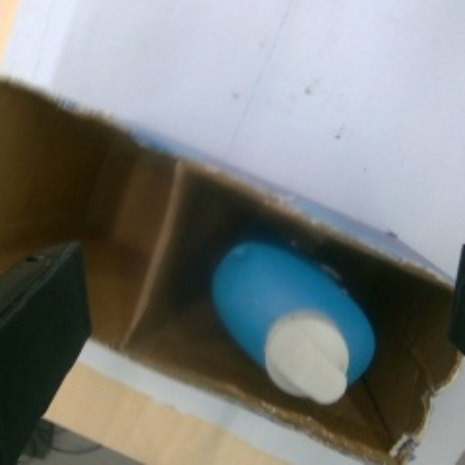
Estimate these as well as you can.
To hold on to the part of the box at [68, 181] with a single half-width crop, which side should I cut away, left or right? right
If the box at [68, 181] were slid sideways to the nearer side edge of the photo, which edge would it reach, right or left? left
